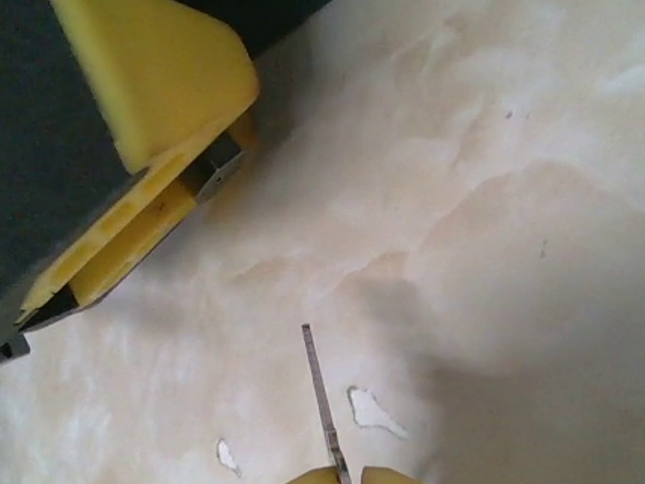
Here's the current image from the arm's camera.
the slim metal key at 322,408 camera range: 0.115 metres
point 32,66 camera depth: 0.092 metres
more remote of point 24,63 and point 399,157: point 399,157
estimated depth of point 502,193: 0.096 metres
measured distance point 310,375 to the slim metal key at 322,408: 0.012 metres
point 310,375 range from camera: 0.126 metres
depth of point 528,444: 0.086 metres
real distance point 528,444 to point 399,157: 0.057 metres
